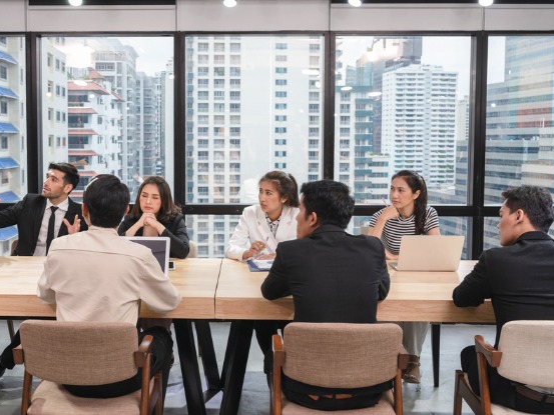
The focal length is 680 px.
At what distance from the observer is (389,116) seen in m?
5.46

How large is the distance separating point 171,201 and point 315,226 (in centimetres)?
151

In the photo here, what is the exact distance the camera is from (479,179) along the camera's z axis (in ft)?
17.7

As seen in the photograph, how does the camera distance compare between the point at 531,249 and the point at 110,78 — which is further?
the point at 110,78

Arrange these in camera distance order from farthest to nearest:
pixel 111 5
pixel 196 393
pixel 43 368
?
pixel 111 5, pixel 196 393, pixel 43 368

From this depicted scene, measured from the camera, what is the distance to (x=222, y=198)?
5362 mm

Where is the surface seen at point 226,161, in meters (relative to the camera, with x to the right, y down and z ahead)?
(-0.40, -0.37, 5.38)

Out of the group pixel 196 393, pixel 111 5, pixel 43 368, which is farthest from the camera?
pixel 111 5

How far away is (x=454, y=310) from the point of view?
2.93 meters

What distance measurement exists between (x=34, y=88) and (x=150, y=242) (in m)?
2.62

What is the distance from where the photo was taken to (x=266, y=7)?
16.9 feet

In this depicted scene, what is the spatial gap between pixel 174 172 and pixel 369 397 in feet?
10.4

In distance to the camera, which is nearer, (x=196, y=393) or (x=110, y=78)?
(x=196, y=393)

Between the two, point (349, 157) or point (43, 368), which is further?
point (349, 157)

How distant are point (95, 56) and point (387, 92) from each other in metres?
2.32

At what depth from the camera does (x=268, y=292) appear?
2761mm

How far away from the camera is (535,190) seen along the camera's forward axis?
9.04 ft

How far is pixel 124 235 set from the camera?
3861mm

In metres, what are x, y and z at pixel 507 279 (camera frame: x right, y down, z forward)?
(0.85, 0.27, 2.59)

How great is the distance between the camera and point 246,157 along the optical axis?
5.39m

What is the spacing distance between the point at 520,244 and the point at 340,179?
9.30 feet

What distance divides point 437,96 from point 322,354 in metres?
3.60

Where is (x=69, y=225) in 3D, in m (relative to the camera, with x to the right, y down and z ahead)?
(-1.22, 0.11, 3.89)
